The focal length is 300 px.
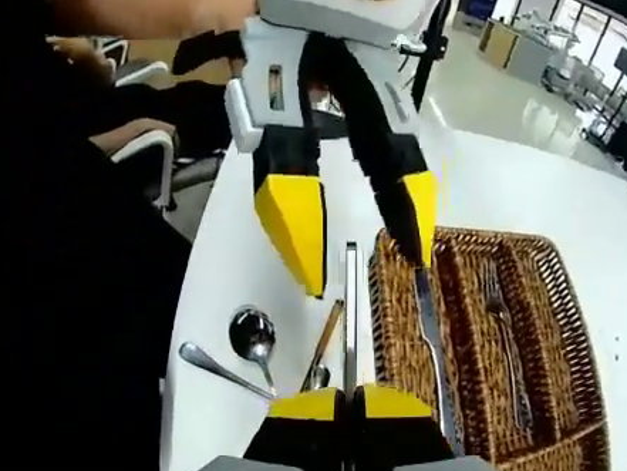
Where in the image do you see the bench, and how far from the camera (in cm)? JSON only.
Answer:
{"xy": [542, 189], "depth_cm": 45.7}

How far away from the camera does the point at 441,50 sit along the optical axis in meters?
0.57

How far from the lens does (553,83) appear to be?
3271mm

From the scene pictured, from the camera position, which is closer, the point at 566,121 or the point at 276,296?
the point at 276,296

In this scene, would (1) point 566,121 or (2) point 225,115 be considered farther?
(1) point 566,121

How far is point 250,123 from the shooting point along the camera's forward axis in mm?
107

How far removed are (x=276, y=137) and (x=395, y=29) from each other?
3.41 inches

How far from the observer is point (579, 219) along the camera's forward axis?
41.6cm

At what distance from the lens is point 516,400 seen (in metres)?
0.23

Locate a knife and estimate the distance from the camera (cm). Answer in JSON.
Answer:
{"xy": [431, 333], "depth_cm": 28.0}

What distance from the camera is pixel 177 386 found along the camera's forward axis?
24.4 centimetres

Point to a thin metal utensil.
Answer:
(350, 305)

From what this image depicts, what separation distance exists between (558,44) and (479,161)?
5438 millimetres

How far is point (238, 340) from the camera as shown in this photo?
27.2 centimetres

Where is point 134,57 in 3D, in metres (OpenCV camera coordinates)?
(-1.307, -1.268, 1.582)

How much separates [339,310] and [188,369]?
16.7 cm

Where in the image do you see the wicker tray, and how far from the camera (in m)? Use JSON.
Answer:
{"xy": [556, 349], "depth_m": 0.258}

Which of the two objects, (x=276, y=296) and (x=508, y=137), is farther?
(x=508, y=137)

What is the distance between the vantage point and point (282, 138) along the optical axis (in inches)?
4.26

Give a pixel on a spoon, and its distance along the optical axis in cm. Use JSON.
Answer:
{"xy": [250, 333], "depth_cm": 27.8}

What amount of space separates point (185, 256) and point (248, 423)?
21.6 centimetres

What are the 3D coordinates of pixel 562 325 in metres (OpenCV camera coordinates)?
(0.309, 0.110, 0.269)
